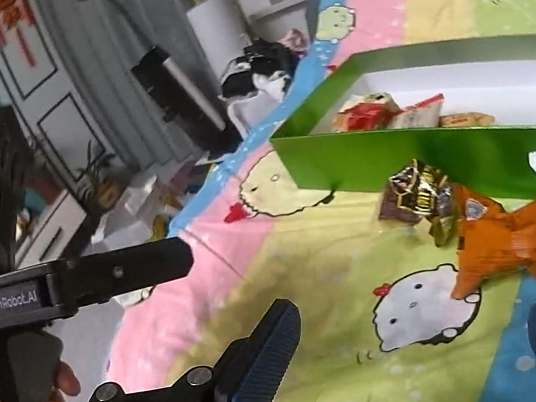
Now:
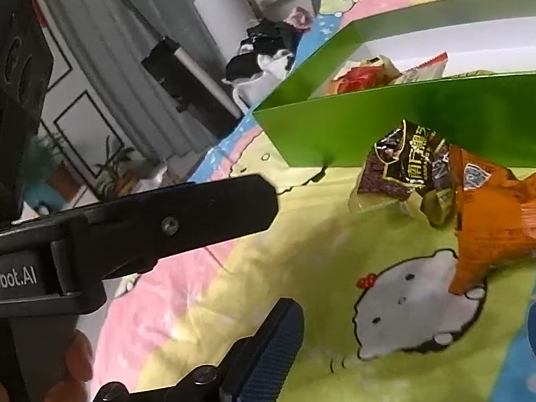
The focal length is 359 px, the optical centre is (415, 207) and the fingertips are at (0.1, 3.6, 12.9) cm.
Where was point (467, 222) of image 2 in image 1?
[469, 244]
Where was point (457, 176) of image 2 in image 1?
[460, 208]
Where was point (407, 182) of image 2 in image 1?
[417, 210]
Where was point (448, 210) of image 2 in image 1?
[449, 232]
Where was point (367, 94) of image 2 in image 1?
[378, 134]
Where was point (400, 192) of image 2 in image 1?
[412, 219]
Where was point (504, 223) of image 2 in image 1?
[498, 245]
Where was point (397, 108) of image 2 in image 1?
[402, 147]
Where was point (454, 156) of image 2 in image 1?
[457, 192]
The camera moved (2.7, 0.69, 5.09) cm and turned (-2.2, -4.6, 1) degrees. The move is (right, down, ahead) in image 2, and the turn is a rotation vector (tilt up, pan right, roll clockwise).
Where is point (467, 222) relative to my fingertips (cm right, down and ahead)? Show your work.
Same point in image 1: (469, 244)
Lens distortion: small
With the camera's turn undone = (469, 244) rotated by (2.2, 4.6, -1) degrees = (499, 229)
Disparity in x = 499 - 467 = 32 px
Pixels from centre = 499 - 415 = 84 px
Depth = (focal length × move right - pixels from centre × move ahead) / disparity = (359 × 2.7 - 84 × 5.09) / 32 = (969.3 - 427.56) / 32 = 541.74 / 32 = 16.9 cm
Right of the camera = (x - centre x) × depth / focal length = (467 - 415) × 16.9 / 359 = 2.4 cm
Down from the camera = (y - centre y) × depth / focal length = (222 - 207) × 16.9 / 359 = 0.7 cm
Offset = (right, down, depth) - fingertips = (2.4, 0.7, 16.9) - (0.1, 3.6, 12.9) = (2.3, -2.9, 4.0) cm
Is that point where the fingertips would close? no
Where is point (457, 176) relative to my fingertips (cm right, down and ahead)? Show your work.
Same point in image 1: (460, 208)
Lens distortion: small
With the camera's turn undone = (460, 208) rotated by (2.2, 4.6, -1) degrees = (490, 193)
Disparity in x = 490 - 457 = 33 px
Pixels from centre = 490 - 415 = 75 px
Depth = (focal length × move right - pixels from centre × move ahead) / disparity = (359 × 2.7 - 75 × 5.09) / 33 = (969.3 - 381.75) / 33 = 587.55 / 33 = 17.8 cm
Right of the camera = (x - centre x) × depth / focal length = (457 - 415) × 17.8 / 359 = 2.1 cm
Down from the camera = (y - centre y) × depth / focal length = (176 - 207) × 17.8 / 359 = -1.5 cm
Offset = (right, down, depth) - fingertips = (2.1, -1.5, 17.8) - (0.1, 3.6, 12.9) = (2.0, -5.1, 4.9) cm
Is that point where the fingertips would close? no
